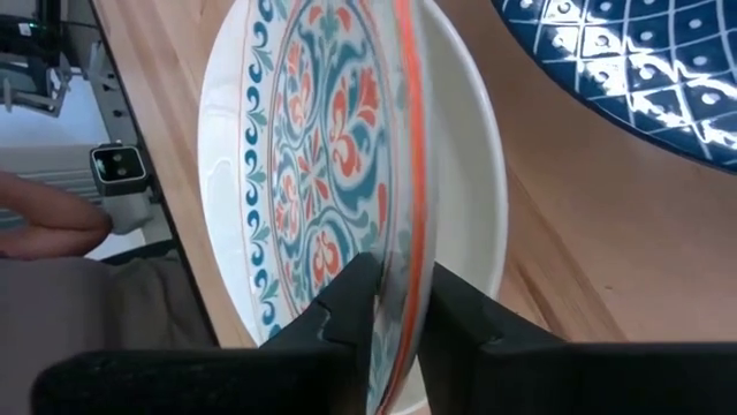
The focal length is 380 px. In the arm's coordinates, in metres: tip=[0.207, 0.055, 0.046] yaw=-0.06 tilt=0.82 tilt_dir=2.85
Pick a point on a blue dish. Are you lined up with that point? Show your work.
Blue dish: pixel (638, 55)
Spot straight below the gripper: (467, 244)
Error right in the image ≈ 0.043 m
Error up in the image ≈ 0.059 m
Image right, in the arm's axes = (cos(yaw), sin(yaw)) = (cos(-0.06), sin(-0.06)) = (0.998, -0.060)
Image up, in the arm's axes = (-sin(yaw), cos(yaw)) = (0.060, 0.998)
Move = error right × image right + error up × image up = 0.043 × (0.998, -0.060) + 0.059 × (0.060, 0.998) = (0.046, 0.056) m
New position = tip + move = (0.207, 0.055) + (0.046, 0.056) = (0.253, 0.111) m
Distance to move = √(0.046² + 0.056²) = 0.072 m
Lined up (within 0.02 m)? 0.072 ≥ 0.02, so no
